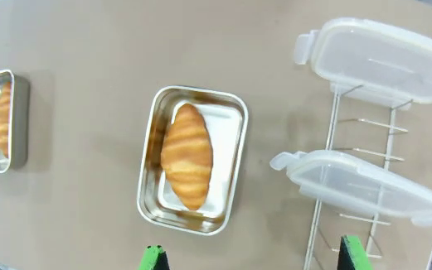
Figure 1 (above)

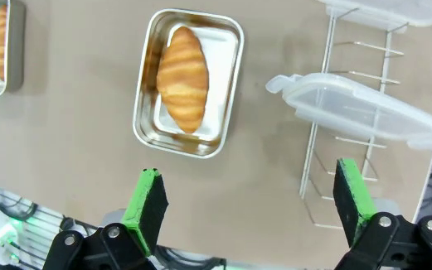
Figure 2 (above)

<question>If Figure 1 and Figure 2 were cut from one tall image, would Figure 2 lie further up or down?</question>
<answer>down</answer>
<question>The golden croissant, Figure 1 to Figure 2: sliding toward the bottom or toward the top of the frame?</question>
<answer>toward the top</answer>
